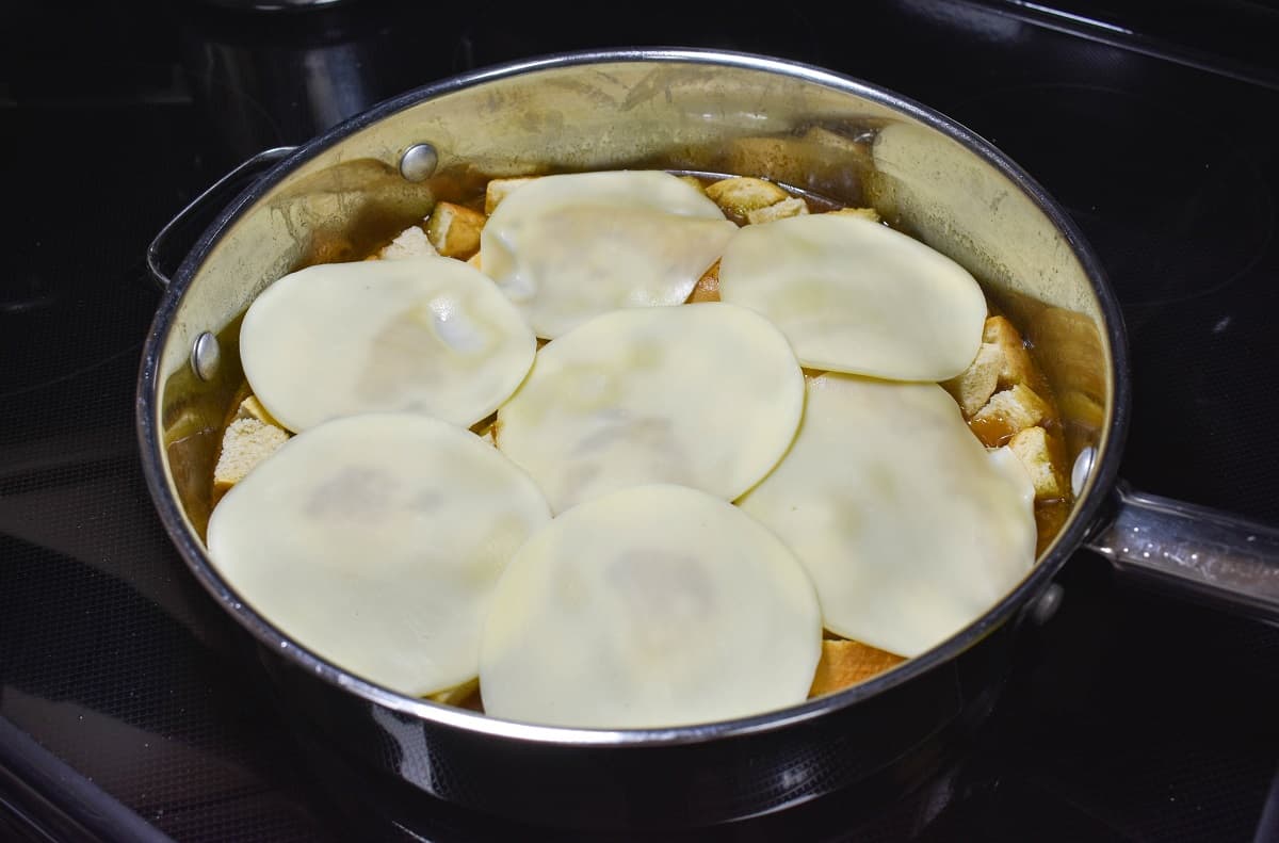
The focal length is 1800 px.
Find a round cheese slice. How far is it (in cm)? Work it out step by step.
Pixel: (377, 544)
Edges: (209, 541), (541, 525)
Span in pixels = √((541 − 209)² + (541 − 525)²) = 332 px
Actual span ≈ 9.2 cm
Depth = focal length × actual span ÷ span in pixels = 1800 × 9.2 ÷ 332 = 49.9 cm
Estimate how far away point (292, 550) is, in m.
0.49
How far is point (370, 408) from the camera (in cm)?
54.3
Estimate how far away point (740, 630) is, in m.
0.47
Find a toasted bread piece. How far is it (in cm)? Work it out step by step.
Pixel: (848, 665)
Edges: (813, 676), (903, 658)
Span in pixels = √((903 − 813)² + (676 − 658)²) = 92 px
Actual span ≈ 2.5 cm
Depth = focal length × actual span ÷ span in pixels = 1800 × 2.5 ÷ 92 = 48.9 cm
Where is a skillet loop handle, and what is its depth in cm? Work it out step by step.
Pixel: (206, 204)
Edges: (147, 263), (294, 146)
Span in pixels = √((294 − 147)² + (263 − 146)²) = 188 px
Actual span ≈ 6.0 cm
Depth = focal length × actual span ÷ span in pixels = 1800 × 6.0 ÷ 188 = 57.4 cm
